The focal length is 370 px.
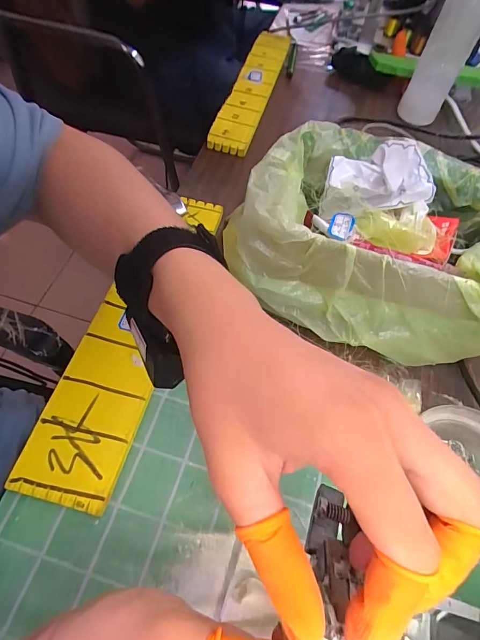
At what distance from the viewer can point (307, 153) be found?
383 mm

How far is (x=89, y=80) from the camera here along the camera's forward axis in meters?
0.823

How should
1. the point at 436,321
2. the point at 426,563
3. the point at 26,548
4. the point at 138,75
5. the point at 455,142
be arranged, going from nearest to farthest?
the point at 426,563, the point at 26,548, the point at 436,321, the point at 455,142, the point at 138,75

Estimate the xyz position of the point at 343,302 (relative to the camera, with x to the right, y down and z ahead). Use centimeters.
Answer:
(9.7, -1.7, 34.6)

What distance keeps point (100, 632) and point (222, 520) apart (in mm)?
155

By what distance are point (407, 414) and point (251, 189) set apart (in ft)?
0.877

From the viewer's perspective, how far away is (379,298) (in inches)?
13.10

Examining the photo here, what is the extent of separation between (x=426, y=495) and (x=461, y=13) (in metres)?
0.602

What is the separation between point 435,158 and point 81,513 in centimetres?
44.6

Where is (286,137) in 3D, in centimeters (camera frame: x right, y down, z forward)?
(4.8, -18.6, 37.5)

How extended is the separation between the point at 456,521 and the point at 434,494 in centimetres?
1.1

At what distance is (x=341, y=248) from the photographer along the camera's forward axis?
31.9cm

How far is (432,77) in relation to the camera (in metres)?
0.523

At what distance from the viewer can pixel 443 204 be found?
372 millimetres

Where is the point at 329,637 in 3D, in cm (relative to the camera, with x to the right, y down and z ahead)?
(3.6, 12.8, 15.0)

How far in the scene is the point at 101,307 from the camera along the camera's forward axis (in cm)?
37.8

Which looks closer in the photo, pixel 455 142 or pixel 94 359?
pixel 94 359

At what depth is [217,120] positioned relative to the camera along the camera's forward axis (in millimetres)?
550

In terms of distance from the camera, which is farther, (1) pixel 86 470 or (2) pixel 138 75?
(2) pixel 138 75

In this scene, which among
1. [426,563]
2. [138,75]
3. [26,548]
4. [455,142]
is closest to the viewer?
[426,563]

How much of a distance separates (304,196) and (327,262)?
0.362ft

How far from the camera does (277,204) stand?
1.098 ft

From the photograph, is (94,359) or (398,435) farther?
(94,359)
